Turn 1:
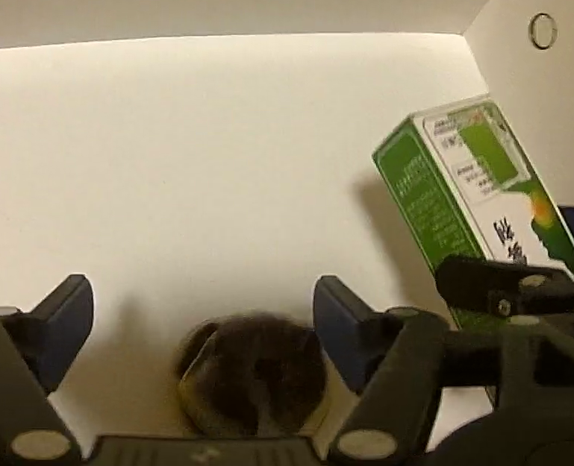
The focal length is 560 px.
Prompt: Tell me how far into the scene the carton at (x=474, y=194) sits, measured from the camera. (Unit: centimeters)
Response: 19.6 cm or so.

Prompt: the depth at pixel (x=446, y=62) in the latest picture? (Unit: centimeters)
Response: Maybe 32.9 cm.

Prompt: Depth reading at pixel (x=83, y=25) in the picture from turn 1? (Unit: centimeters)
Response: Maybe 24.9 cm.

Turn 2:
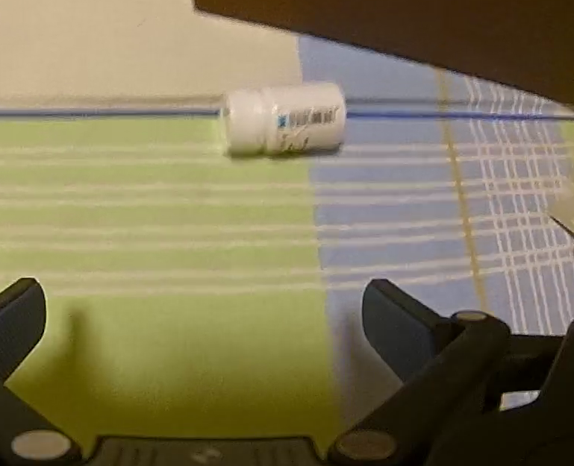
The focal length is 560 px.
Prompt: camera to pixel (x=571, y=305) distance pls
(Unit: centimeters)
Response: About 24.1 cm from the camera.

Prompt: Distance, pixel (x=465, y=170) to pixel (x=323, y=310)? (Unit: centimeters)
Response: Straight line: 9.5 cm.

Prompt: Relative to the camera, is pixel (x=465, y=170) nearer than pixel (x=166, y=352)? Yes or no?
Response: No

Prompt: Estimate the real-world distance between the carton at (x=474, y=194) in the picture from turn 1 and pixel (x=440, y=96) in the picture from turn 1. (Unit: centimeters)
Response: I'd say 14.0 cm.

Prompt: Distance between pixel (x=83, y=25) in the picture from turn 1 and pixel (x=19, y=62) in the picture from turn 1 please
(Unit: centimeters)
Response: That's roughly 3.9 cm.

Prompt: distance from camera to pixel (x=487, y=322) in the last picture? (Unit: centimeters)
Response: It's roughly 10.3 cm from the lens.

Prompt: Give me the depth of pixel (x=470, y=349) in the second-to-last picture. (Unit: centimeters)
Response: That's 9.5 cm.

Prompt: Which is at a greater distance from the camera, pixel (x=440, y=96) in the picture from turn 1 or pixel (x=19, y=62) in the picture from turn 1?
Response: pixel (x=440, y=96) in the picture from turn 1

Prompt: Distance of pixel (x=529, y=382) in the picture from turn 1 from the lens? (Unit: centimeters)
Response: Maybe 7.8 cm.

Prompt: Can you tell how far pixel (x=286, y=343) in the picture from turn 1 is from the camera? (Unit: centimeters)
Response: Looks like 20.7 cm.

